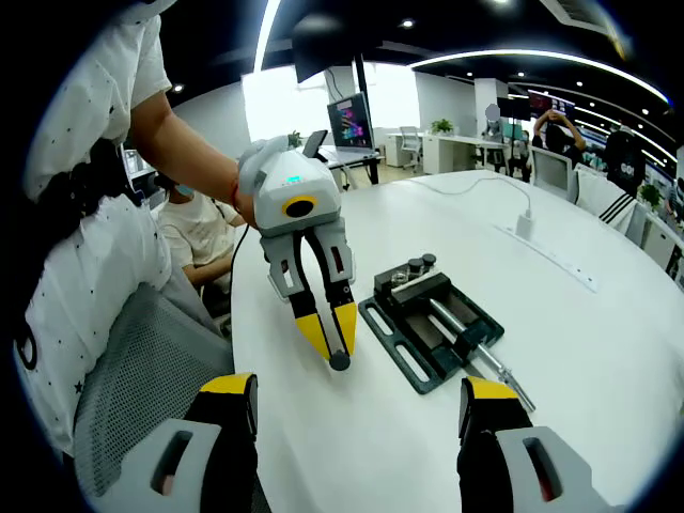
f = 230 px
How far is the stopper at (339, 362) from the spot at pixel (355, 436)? 0.08 metres.
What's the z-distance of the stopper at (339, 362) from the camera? 0.19 metres.
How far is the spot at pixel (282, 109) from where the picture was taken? 3.31 metres.
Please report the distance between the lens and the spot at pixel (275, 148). 0.16 metres.
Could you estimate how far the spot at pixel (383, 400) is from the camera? 0.20 metres.
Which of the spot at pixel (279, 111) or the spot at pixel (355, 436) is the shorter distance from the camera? The spot at pixel (355, 436).
